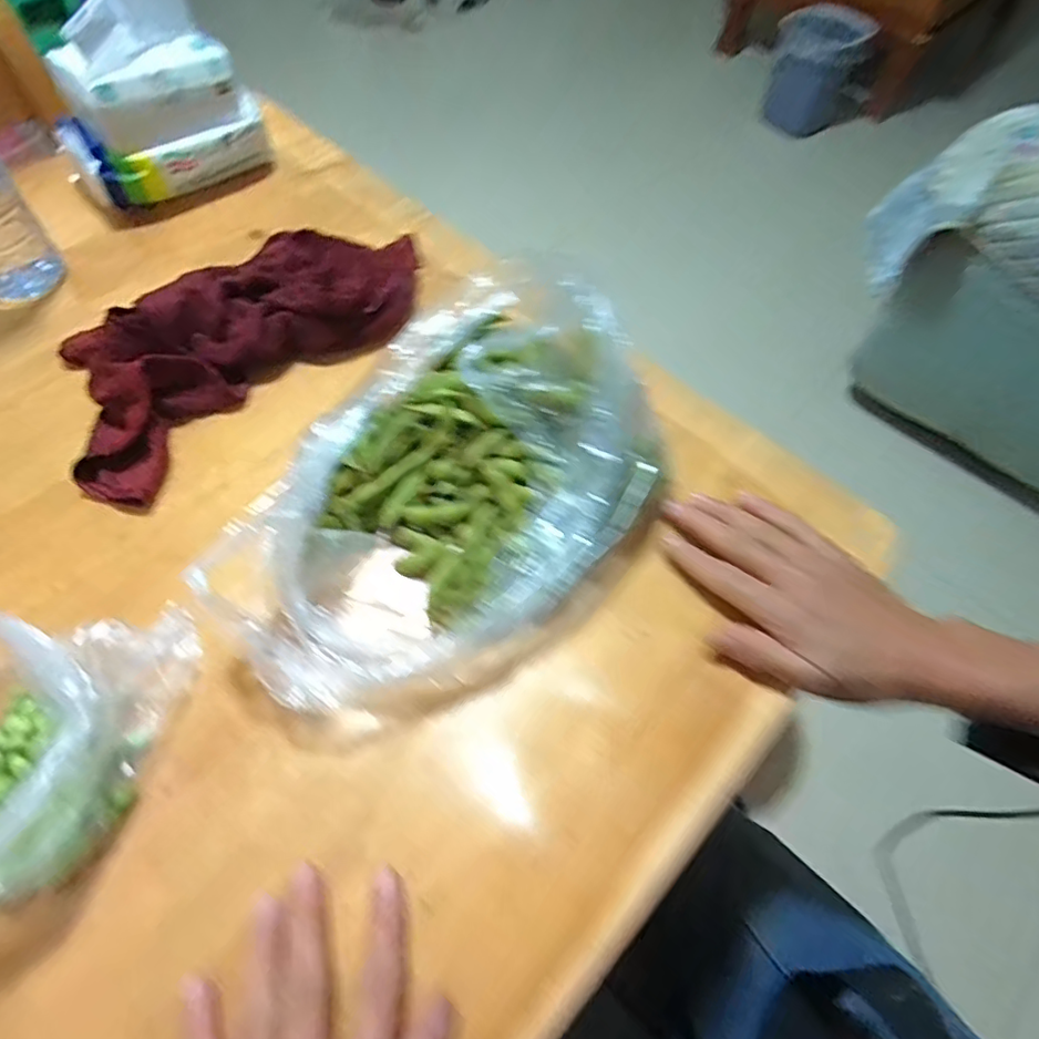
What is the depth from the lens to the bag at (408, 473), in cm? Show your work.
Edges: (620, 329), (273, 699)
Physical span across the view ≈ 30.4 cm
Apparent span = sqrt((620 - 273)^2 + (699 - 329)^2) = 507 px
Focal length ≈ 620 px
Distance = focal length * physical span / apparent span = 620 * 30.4 / 507 = 37.2 cm
